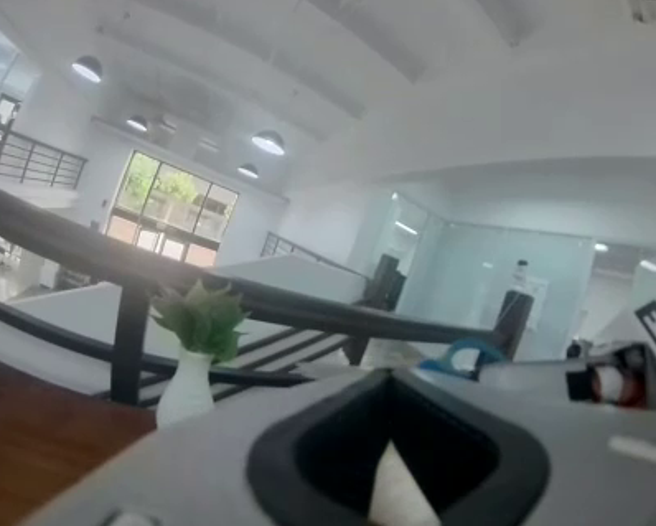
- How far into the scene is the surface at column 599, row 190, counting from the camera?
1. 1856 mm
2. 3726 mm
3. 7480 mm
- 1
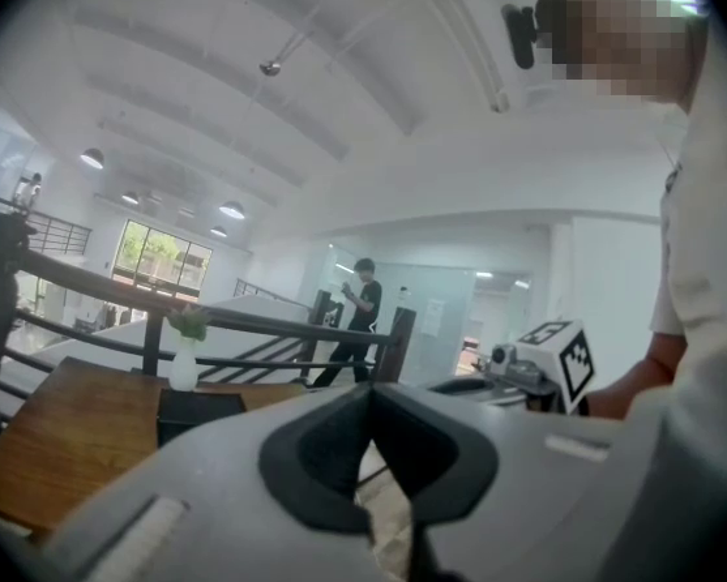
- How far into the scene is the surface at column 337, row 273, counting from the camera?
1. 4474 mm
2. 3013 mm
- 1
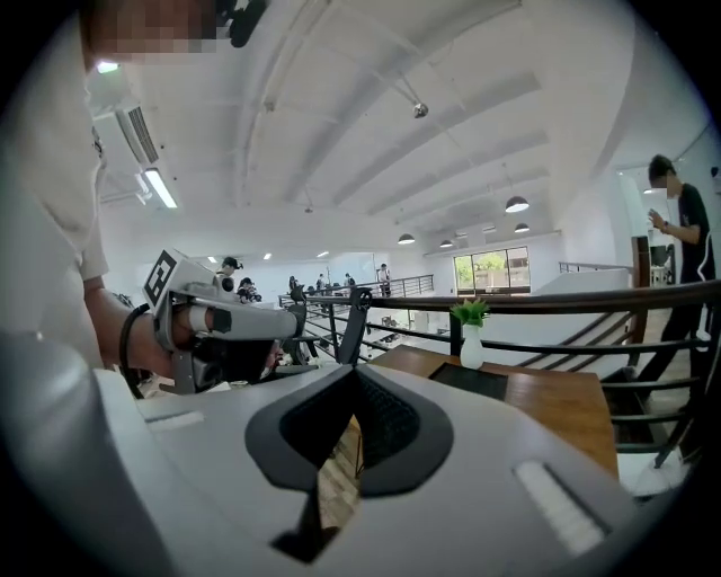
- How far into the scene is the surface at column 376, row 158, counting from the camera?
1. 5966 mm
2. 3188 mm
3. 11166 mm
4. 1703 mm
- 2
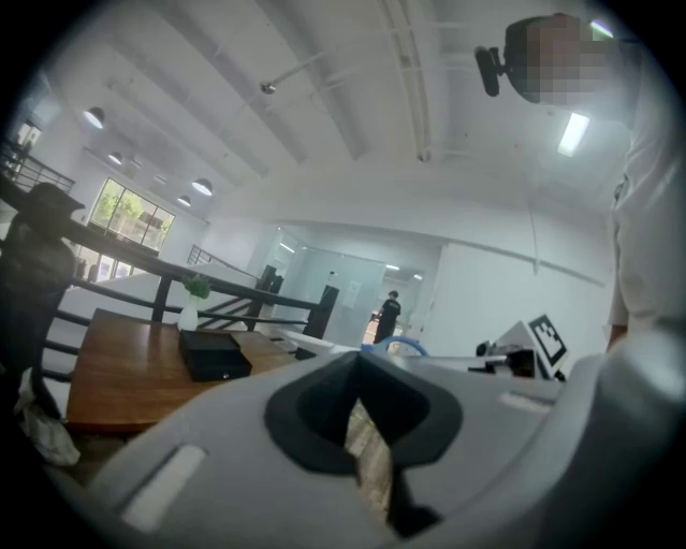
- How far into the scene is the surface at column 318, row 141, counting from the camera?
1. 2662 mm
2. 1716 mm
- 1
